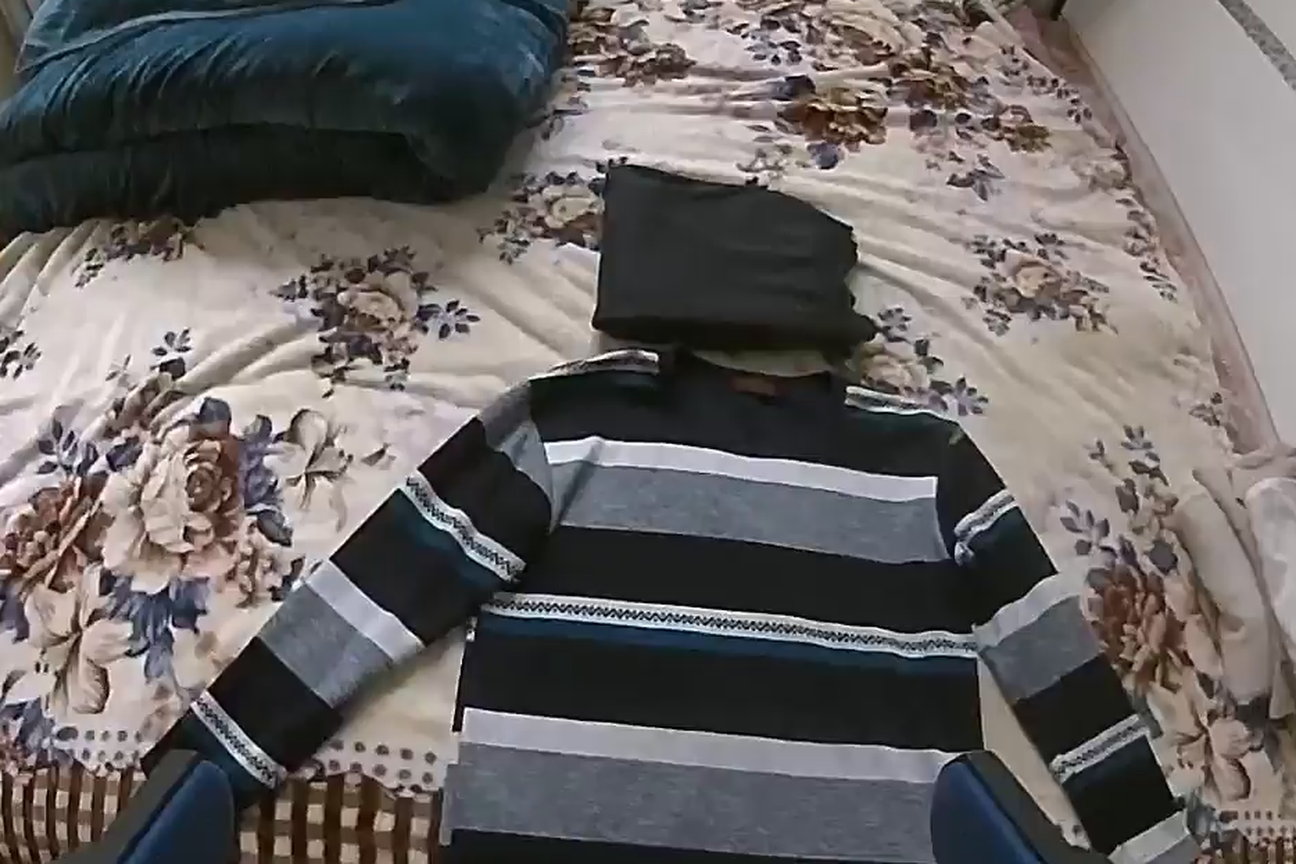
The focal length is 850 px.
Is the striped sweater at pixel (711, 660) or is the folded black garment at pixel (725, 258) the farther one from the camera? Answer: folded black garment
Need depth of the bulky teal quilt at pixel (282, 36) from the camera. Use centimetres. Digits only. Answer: 93.0
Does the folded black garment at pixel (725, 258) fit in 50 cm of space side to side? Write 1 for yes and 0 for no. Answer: 1
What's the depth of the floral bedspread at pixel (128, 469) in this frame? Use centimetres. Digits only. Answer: 88.6
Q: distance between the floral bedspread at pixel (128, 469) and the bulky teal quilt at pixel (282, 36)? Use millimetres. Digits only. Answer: 583
